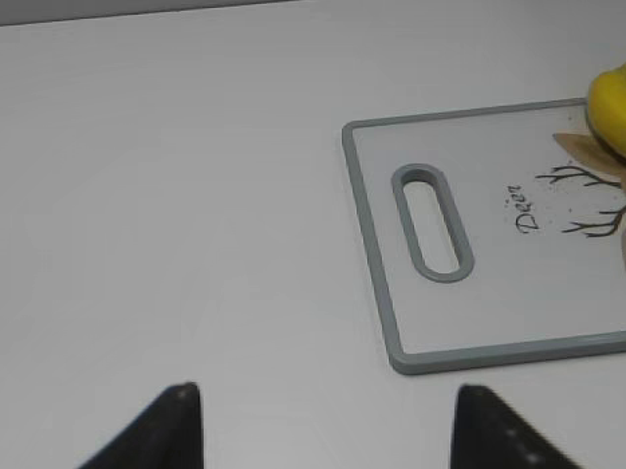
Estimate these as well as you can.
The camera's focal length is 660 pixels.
> What forward distance along the approach axis separates the fingertips from the cutting board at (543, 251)? Roughly is fine. Reply in plain English.
Still 31 centimeters.
> Where does the cutting board sit laterally compared with the fingertips? Roughly is fine. Reply in plain English.
Approximately 15 centimeters to the right.
